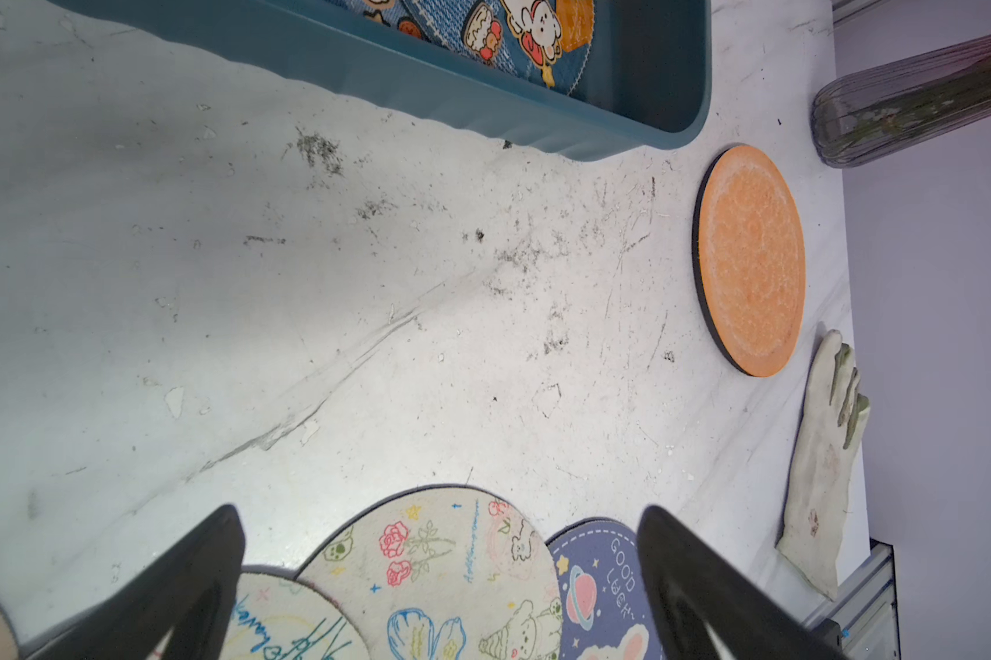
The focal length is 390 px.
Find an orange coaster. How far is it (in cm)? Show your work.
Position in the image: (747, 219)
Edge pixels: (744, 145), (755, 375)
Size in the image = sqrt((755 - 744)^2 + (375 - 145)^2) = 230 px
Physical size: about 21.2 cm
Distance = focal length * physical size / size in the image = 390 * 21.2 / 230 = 35.9 cm
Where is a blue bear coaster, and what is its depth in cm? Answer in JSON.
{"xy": [526, 30], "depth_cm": 23.5}
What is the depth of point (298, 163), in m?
0.188
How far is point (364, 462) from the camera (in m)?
0.195
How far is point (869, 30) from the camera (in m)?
0.535
